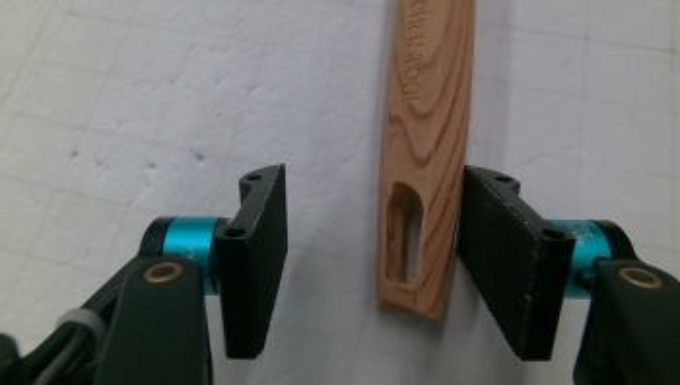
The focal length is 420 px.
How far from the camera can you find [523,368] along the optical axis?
0.330 feet

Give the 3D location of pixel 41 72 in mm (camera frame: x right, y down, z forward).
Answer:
(-98, -39, 134)

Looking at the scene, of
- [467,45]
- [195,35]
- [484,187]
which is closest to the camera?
[484,187]

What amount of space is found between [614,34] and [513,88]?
0.121ft

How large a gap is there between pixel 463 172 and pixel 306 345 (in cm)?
5.6

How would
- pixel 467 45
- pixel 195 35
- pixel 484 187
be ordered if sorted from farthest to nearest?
pixel 195 35
pixel 467 45
pixel 484 187

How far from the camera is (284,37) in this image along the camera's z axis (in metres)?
0.132

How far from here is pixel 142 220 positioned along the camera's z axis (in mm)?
117

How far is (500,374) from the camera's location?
100 mm

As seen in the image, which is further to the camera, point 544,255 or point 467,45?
point 467,45

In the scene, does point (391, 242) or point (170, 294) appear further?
point (391, 242)

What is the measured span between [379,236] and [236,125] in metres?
0.054

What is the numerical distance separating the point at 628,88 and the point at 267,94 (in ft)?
0.345

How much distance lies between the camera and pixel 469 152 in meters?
0.117

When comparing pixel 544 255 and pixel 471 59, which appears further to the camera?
pixel 471 59

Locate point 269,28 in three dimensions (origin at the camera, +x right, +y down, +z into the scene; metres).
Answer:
(-0.023, -0.053, 0.134)

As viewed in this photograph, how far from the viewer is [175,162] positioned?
0.399ft

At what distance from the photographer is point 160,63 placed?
0.434 feet

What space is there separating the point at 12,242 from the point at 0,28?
0.079m

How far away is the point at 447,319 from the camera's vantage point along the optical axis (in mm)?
105

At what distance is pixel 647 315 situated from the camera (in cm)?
5.8

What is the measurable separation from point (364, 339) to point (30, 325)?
0.088 metres

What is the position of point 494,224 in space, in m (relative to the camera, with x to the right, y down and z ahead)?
(0.029, 0.006, 0.080)
